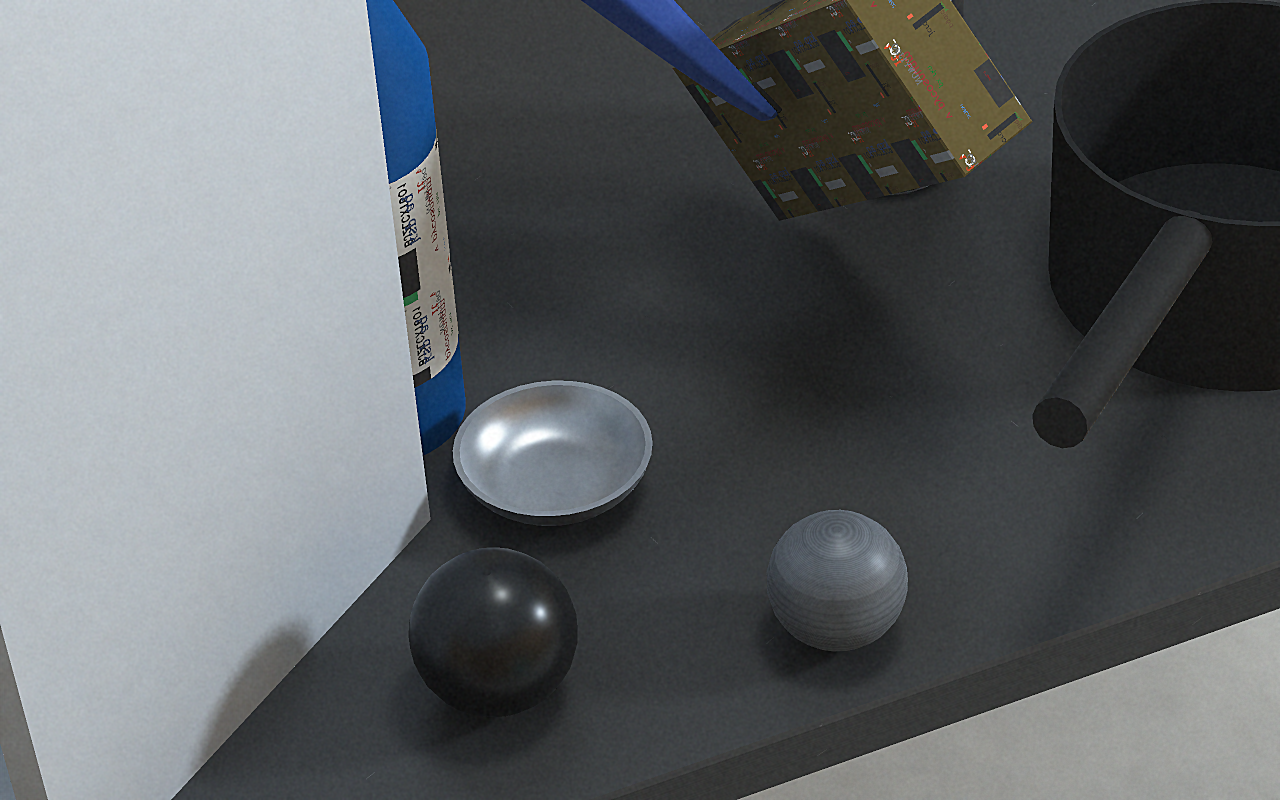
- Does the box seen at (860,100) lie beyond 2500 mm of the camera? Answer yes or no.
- no
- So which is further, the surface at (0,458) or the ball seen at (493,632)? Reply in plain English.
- Probably the ball seen at (493,632).
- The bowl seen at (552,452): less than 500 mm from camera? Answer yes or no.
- no
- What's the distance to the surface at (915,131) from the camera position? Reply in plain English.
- Somewhere near 1150 mm.
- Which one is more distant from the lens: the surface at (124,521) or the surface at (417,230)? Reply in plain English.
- The surface at (417,230) is further away.
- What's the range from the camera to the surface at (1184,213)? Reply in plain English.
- Estimated at 1216 mm.
